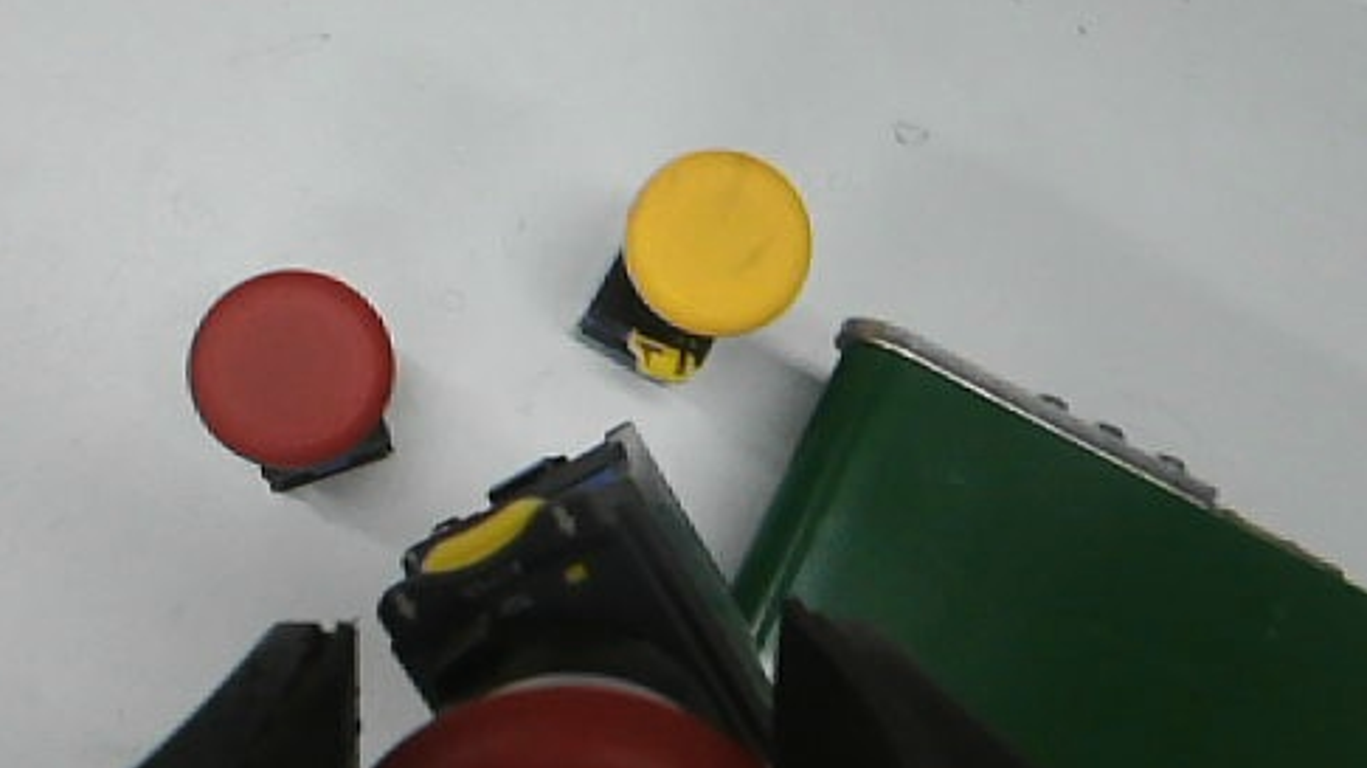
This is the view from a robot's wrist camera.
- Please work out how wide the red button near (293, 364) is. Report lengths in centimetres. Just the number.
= 3.7
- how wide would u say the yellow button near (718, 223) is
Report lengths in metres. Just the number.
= 0.037
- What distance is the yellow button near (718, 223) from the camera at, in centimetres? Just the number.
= 27.6
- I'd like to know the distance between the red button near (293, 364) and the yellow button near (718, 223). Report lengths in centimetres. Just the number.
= 8.8
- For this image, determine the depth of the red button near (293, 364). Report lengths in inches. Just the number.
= 10.3
